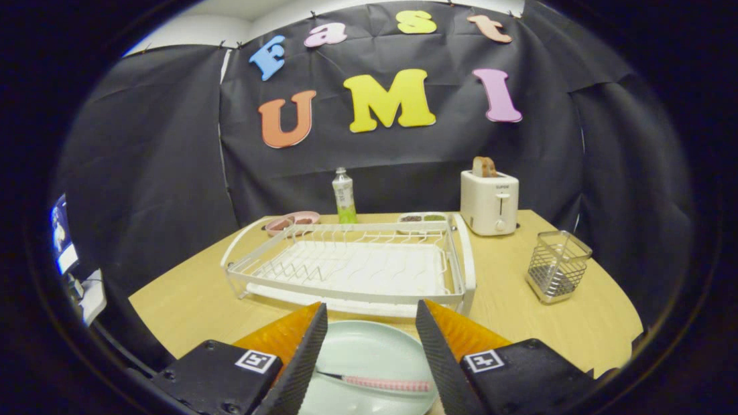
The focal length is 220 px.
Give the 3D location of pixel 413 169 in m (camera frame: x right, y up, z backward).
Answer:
(0.175, 0.172, -0.825)

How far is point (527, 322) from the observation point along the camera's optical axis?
192mm

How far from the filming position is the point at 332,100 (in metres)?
0.810

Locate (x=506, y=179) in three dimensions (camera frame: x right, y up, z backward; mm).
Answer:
(344, 87, -460)

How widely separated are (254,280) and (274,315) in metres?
0.071

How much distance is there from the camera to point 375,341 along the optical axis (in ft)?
0.700

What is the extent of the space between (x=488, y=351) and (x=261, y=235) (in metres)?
0.773

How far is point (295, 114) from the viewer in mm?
851

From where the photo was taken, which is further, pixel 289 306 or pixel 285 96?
pixel 285 96

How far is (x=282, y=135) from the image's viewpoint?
0.883 metres

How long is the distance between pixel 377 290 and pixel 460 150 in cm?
69.1

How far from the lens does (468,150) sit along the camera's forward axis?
2.488ft

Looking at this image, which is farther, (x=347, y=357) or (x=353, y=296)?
(x=353, y=296)

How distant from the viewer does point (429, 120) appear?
76.2 centimetres

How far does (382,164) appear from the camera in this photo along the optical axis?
2.780 ft

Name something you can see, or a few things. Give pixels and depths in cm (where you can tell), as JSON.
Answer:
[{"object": "blocky black mount", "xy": [217, 387]}, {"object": "square white-and-black marker tag", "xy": [256, 361], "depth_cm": 5.5}]

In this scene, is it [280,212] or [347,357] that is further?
[280,212]

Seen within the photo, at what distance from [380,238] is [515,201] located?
374 millimetres
